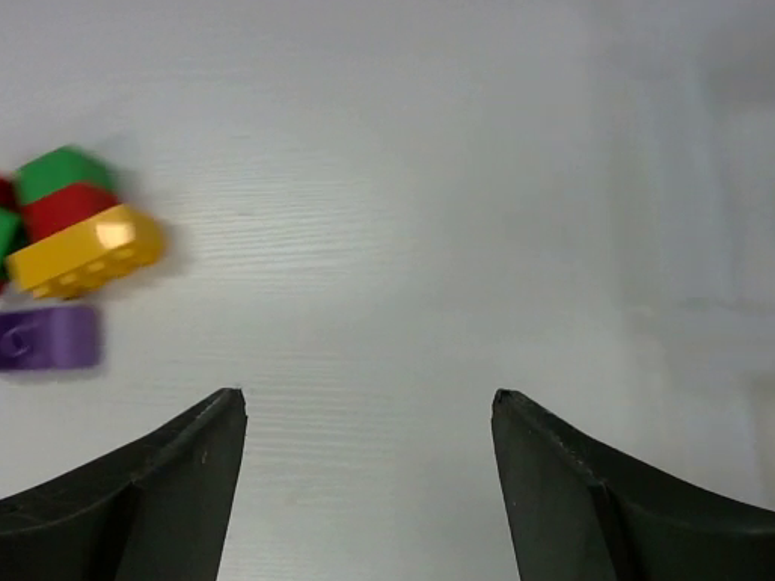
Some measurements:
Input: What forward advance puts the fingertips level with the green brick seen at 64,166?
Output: 15.6 cm.
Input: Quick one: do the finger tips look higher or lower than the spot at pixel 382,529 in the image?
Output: Higher.
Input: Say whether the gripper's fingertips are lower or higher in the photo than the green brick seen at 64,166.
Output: Lower.
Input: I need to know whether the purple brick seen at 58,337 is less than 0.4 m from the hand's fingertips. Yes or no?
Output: Yes.
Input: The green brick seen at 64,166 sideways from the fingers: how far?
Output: Left by 14.5 cm.
